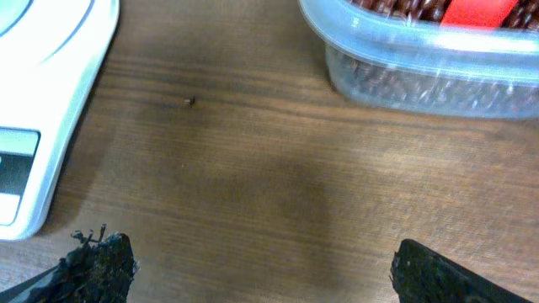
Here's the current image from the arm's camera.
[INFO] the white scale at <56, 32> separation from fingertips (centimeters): 19
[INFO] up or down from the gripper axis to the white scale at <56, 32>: up
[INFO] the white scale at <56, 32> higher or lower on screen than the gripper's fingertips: higher
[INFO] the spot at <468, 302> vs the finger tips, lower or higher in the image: lower
